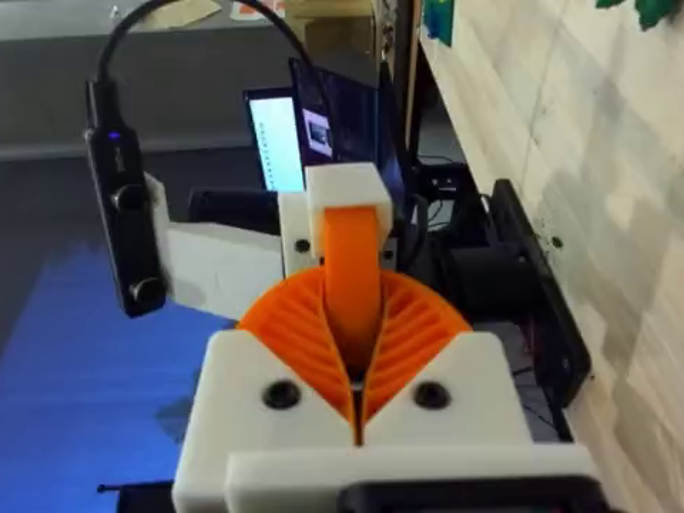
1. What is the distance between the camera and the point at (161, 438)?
1.96 meters
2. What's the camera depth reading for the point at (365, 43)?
2.37 meters
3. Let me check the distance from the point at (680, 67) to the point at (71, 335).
2.44 meters
